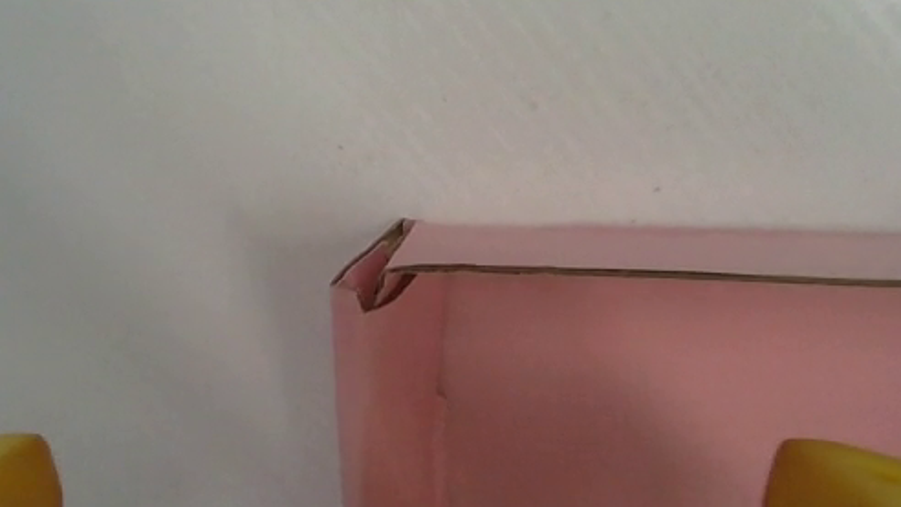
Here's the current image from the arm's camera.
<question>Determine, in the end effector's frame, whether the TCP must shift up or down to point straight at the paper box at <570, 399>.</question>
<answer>In the gripper's frame, pointing straight at the paper box at <570, 399> requires the gripper to move down.</answer>
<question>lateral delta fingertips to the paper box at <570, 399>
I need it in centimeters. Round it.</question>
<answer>I need to move sideways to line up with the paper box at <570, 399>, and the move is 3 cm to the right.</answer>
